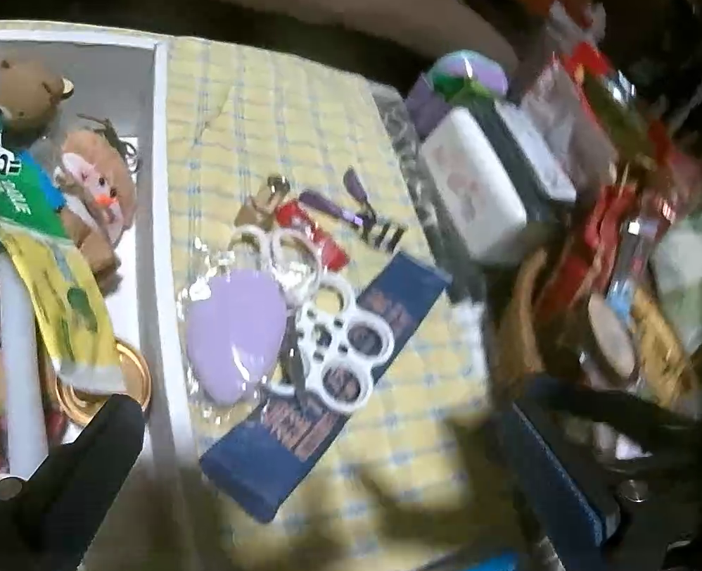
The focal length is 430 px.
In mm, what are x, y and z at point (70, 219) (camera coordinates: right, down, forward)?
(-164, -38, 214)

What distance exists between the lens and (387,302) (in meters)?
0.37

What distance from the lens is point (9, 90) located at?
0.20m

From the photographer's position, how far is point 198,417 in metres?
0.25

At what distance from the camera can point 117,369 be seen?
184mm

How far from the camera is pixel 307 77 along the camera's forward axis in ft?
1.67

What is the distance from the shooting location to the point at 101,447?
0.08 m

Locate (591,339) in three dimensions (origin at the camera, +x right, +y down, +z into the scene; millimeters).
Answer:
(201, 46, 320)

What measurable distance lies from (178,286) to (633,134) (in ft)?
1.74

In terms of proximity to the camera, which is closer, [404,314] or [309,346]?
[309,346]

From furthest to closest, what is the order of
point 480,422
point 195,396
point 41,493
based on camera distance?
point 480,422 > point 195,396 > point 41,493

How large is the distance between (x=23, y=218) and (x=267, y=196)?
7.12 inches

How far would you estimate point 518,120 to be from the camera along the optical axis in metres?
0.44

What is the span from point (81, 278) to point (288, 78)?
1.320ft

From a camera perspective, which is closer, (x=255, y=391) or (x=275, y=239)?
(x=255, y=391)

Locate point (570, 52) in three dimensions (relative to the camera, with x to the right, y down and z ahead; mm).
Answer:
(339, -346, 528)

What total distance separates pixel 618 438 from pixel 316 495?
248mm

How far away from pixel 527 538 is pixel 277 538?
22.4 centimetres

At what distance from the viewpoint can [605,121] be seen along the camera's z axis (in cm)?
46.8

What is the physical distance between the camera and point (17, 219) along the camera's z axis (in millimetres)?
172

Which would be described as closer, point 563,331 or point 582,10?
point 563,331

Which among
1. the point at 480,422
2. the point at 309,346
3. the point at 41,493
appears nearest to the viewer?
the point at 41,493

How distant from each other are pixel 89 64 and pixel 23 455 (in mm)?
273
